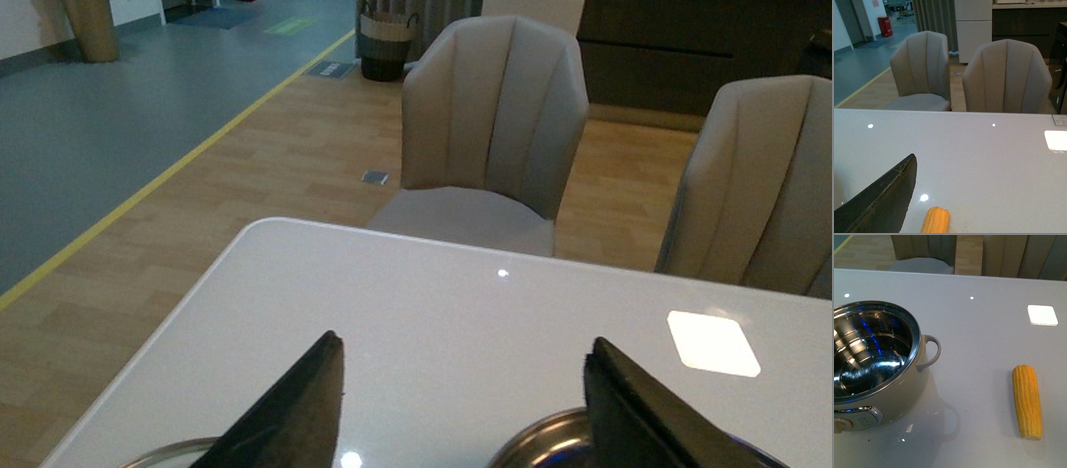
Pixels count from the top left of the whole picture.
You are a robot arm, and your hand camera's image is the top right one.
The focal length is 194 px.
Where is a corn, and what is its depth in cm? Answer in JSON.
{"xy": [935, 220], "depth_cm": 37.1}
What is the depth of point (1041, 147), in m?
0.643
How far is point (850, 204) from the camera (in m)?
0.065
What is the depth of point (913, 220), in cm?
42.0
